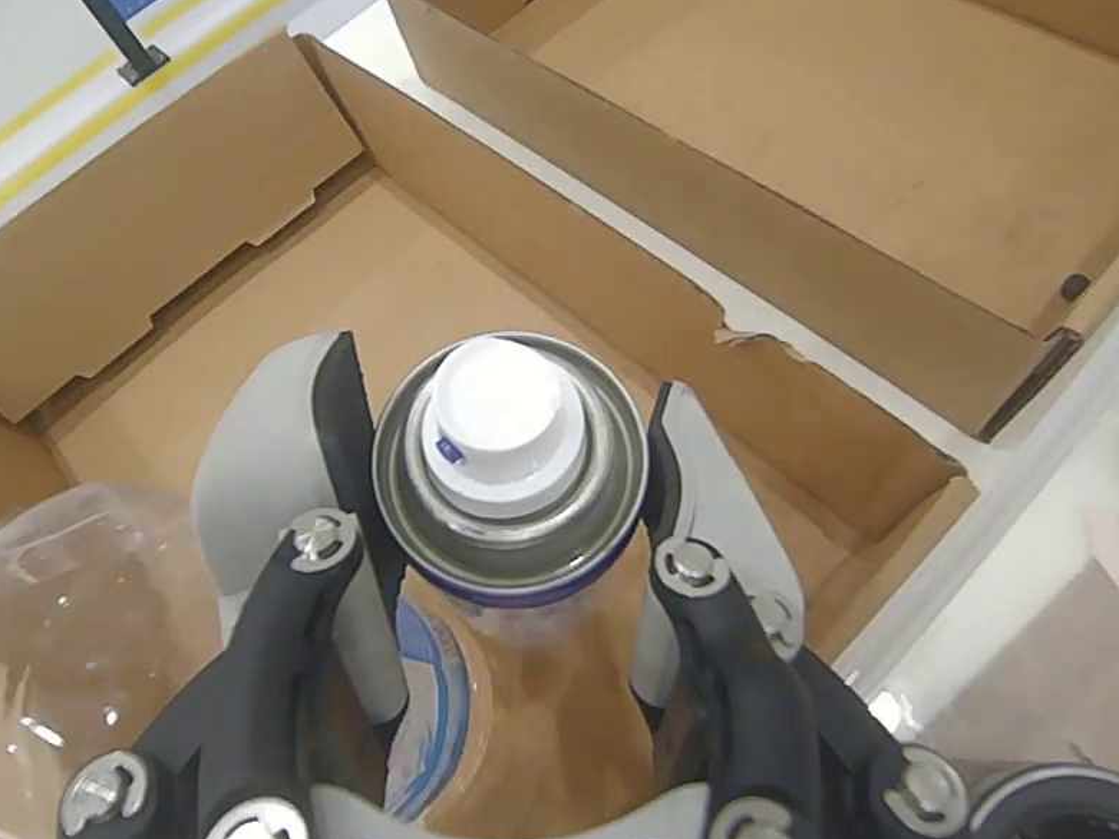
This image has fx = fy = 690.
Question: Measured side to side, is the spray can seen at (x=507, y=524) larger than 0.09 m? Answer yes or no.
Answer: No.

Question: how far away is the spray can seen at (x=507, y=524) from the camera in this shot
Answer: The z-distance from the camera to the spray can seen at (x=507, y=524) is 0.105 m.

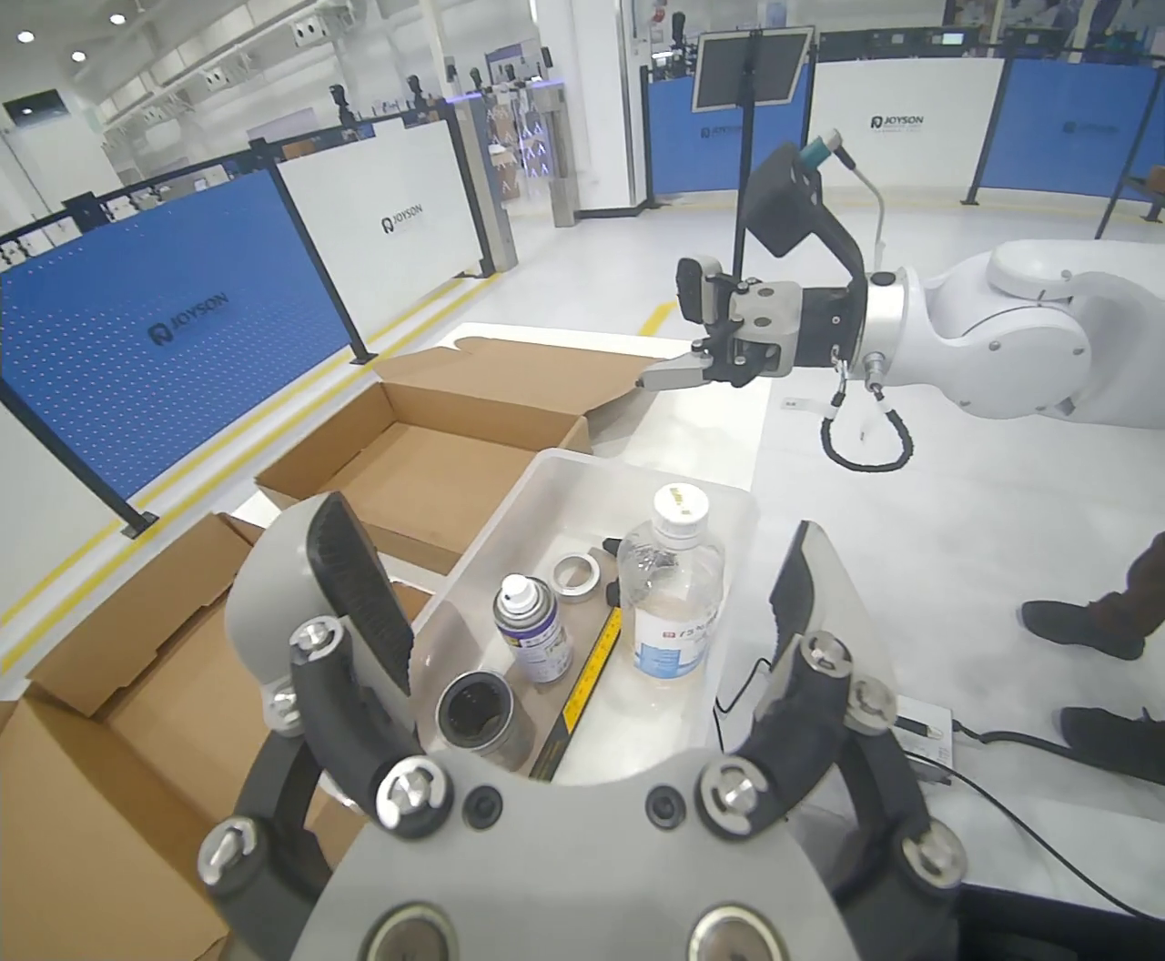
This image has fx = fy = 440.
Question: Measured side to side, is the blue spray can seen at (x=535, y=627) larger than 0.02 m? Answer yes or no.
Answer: Yes.

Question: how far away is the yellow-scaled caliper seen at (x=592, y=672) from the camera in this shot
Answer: The z-distance from the camera to the yellow-scaled caliper seen at (x=592, y=672) is 0.344 m.

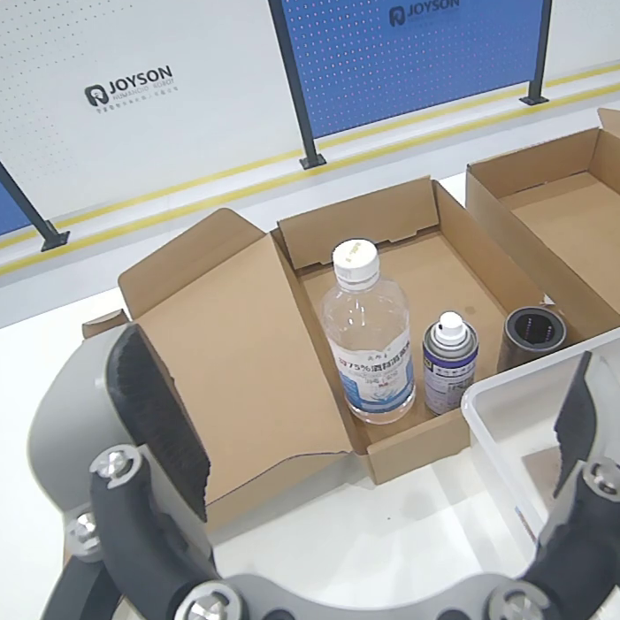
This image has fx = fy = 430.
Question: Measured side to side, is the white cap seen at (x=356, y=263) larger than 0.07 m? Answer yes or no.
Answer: No.

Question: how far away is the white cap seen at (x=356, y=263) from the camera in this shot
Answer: The z-distance from the camera to the white cap seen at (x=356, y=263) is 0.274 m.

